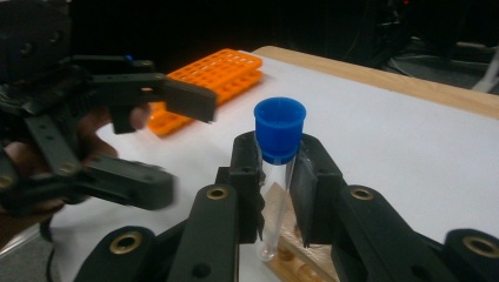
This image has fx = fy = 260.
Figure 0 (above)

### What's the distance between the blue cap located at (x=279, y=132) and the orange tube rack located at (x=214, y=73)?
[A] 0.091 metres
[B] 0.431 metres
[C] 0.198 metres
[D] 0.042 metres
[B] 0.431 metres

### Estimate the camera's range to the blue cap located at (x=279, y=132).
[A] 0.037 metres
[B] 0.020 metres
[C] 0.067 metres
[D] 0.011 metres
[C] 0.067 metres

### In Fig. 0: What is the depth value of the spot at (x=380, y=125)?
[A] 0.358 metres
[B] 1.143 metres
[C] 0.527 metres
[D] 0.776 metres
[A] 0.358 metres

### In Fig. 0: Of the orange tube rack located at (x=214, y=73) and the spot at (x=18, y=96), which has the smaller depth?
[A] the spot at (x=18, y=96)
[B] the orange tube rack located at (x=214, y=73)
[A] the spot at (x=18, y=96)

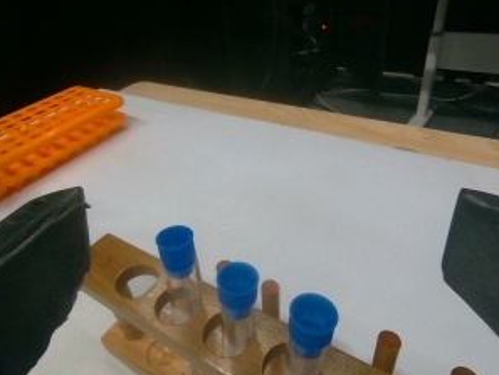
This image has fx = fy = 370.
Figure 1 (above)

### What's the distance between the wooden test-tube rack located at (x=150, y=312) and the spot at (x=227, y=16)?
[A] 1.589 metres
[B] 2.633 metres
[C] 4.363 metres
[A] 1.589 metres

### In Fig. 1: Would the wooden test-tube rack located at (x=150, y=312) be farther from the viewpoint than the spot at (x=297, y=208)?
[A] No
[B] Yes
[A] No

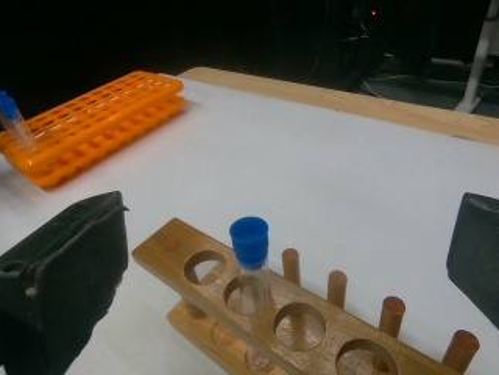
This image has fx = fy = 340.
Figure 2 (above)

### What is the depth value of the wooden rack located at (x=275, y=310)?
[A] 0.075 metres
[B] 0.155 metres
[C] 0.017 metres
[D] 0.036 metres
[B] 0.155 metres

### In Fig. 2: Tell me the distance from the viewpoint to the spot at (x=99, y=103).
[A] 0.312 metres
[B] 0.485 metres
[B] 0.485 metres

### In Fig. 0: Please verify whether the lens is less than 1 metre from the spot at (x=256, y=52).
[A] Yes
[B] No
[A] Yes

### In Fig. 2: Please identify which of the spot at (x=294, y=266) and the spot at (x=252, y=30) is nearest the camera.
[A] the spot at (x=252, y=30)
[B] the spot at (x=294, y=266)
[B] the spot at (x=294, y=266)

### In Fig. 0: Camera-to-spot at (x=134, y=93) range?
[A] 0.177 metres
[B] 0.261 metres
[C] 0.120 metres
[A] 0.177 metres

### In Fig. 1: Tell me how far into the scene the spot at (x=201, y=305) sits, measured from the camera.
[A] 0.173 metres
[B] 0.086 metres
[A] 0.173 metres

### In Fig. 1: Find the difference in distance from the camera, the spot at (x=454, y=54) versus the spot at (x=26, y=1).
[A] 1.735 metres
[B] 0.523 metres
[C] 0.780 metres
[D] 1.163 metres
[B] 0.523 metres

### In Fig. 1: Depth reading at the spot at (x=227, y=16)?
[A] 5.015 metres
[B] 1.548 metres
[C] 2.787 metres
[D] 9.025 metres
[B] 1.548 metres

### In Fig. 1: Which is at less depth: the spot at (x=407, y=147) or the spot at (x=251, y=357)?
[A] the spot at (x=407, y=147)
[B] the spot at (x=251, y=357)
[B] the spot at (x=251, y=357)

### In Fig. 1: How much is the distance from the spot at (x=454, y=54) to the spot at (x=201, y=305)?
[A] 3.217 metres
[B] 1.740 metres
[B] 1.740 metres

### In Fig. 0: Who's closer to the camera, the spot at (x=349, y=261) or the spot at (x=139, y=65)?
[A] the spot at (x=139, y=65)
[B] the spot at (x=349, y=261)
[B] the spot at (x=349, y=261)

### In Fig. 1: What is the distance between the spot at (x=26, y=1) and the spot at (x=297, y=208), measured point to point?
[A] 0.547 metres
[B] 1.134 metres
[B] 1.134 metres

